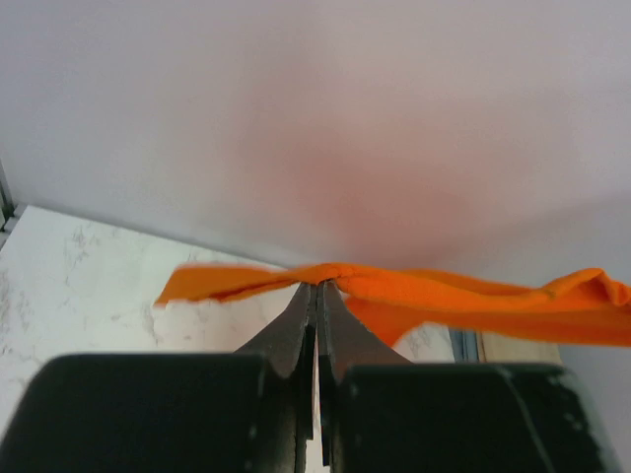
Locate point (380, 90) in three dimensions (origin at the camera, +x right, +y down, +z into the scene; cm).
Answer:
(6.9, -17.4, 45.2)

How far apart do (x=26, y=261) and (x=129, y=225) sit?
0.511ft

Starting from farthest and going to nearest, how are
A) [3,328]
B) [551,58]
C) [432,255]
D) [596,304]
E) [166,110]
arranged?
[432,255] > [3,328] > [166,110] > [551,58] > [596,304]

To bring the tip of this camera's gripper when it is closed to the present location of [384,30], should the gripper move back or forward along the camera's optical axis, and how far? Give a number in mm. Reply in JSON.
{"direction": "forward", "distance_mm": 247}

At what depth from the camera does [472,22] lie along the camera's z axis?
0.39m

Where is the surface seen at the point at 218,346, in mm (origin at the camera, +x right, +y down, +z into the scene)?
(-167, 176, 627)

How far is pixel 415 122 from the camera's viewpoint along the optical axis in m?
0.49

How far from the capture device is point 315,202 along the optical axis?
0.61 metres

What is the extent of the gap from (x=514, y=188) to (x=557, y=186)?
64 mm

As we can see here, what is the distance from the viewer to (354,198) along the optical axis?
60.5 centimetres

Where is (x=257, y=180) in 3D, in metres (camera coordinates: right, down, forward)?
(-0.094, -0.086, 0.577)

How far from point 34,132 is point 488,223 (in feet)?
2.26

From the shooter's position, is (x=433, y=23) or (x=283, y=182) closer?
(x=433, y=23)

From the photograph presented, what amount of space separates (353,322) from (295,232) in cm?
58.1

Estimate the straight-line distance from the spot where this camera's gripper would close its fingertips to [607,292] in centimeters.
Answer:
19.9

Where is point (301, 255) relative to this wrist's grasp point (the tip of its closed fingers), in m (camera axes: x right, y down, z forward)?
(-0.036, 0.015, 0.588)

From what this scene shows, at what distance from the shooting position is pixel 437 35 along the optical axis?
400mm

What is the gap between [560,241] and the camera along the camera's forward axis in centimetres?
68.7

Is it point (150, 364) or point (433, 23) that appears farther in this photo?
point (433, 23)

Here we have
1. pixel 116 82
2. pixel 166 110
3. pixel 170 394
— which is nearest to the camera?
pixel 170 394

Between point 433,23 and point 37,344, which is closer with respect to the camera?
point 433,23

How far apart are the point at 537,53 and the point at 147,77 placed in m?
0.44

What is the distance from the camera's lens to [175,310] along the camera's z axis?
2.056 ft

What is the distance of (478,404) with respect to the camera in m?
0.03

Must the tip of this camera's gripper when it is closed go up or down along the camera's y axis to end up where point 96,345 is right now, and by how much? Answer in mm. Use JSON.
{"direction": "down", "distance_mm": 136}

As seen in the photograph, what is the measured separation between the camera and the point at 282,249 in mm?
719

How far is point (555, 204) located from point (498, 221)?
3.43 inches
